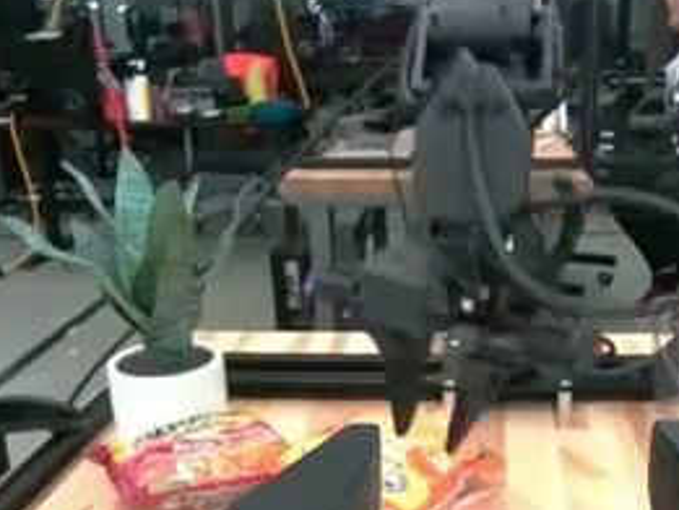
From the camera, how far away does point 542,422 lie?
772 mm

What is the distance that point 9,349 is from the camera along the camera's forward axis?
3.723 metres

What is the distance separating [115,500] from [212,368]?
0.141 m

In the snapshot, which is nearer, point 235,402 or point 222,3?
point 235,402

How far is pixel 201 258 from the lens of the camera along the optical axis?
28.17 inches

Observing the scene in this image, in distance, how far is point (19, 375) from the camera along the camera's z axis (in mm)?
3387

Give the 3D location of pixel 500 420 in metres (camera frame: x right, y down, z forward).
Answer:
(0.154, 0.157, 0.784)

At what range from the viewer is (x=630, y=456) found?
2.271 feet

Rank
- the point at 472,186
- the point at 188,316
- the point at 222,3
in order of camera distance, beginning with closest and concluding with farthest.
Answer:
the point at 472,186
the point at 188,316
the point at 222,3

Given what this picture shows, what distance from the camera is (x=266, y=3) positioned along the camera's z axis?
4.729 metres

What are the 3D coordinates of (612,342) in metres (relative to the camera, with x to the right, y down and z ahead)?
(0.298, 0.095, 0.888)

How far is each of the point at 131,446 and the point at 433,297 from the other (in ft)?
1.160

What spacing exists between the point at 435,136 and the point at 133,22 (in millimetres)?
4615

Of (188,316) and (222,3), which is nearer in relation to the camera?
(188,316)

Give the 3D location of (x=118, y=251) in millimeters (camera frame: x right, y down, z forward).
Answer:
(-182, -2, 729)

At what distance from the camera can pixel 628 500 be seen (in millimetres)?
627

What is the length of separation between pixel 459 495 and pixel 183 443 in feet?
0.733

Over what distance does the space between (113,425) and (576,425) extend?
0.429m

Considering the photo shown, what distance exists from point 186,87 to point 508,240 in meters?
4.274

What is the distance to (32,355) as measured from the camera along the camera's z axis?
346.1 cm

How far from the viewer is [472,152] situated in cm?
44.0

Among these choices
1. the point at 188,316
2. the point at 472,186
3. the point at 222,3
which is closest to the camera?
the point at 472,186
